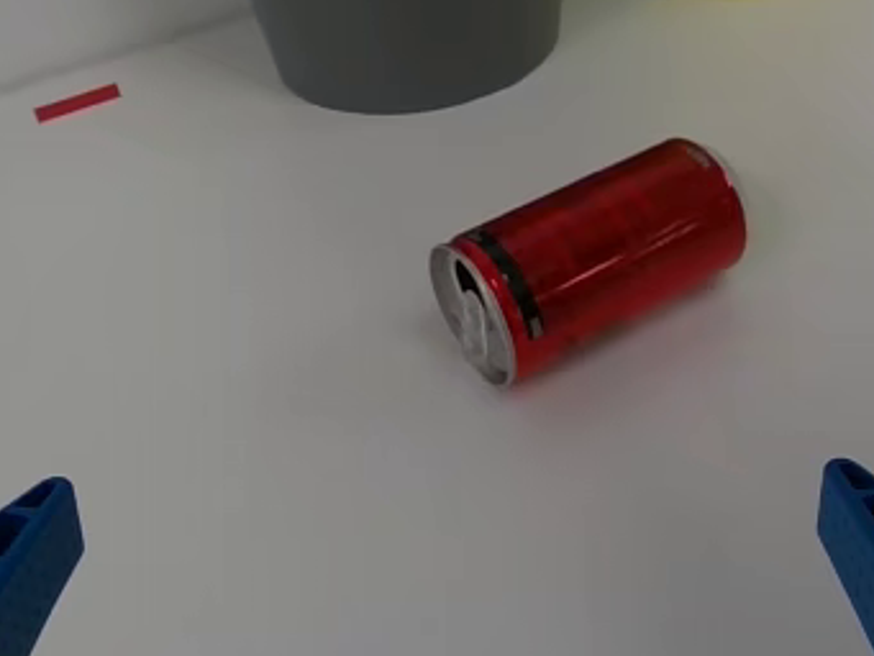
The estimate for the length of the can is 10.8 centimetres.
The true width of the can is 5.1 centimetres.
